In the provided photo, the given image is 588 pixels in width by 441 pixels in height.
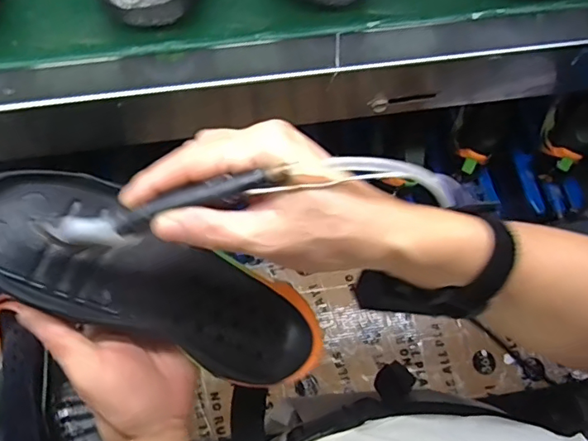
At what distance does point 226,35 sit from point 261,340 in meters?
0.26

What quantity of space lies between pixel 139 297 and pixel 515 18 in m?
0.42

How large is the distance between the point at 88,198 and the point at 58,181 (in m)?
0.02

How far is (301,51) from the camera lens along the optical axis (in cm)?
48.4

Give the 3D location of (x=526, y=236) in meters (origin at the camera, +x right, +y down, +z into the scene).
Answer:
(0.142, 0.010, 0.318)

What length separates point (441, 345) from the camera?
0.77 meters

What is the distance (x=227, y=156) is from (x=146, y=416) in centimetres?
19.6

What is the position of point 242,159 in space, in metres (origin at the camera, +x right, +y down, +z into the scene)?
(-0.027, -0.031, 0.263)

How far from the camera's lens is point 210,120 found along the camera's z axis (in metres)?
0.92

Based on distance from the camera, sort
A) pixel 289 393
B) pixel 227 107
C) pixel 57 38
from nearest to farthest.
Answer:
pixel 57 38
pixel 289 393
pixel 227 107

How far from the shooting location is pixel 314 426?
0.42 meters

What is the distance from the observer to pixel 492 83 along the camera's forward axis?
94.0cm

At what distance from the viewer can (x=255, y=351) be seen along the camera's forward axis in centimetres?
38.9

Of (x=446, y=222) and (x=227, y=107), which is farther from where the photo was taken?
(x=227, y=107)

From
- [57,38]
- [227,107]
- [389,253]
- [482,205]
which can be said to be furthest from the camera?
[227,107]

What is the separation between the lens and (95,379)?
1.065ft

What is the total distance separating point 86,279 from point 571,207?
87.1cm

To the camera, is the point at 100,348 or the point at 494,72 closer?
the point at 100,348

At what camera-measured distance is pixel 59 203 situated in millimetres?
344

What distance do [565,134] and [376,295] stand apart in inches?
26.39

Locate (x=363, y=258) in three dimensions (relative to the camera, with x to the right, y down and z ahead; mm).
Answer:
(38, 21, 284)

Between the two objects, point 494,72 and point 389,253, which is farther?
point 494,72

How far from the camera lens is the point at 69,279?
1.111 ft
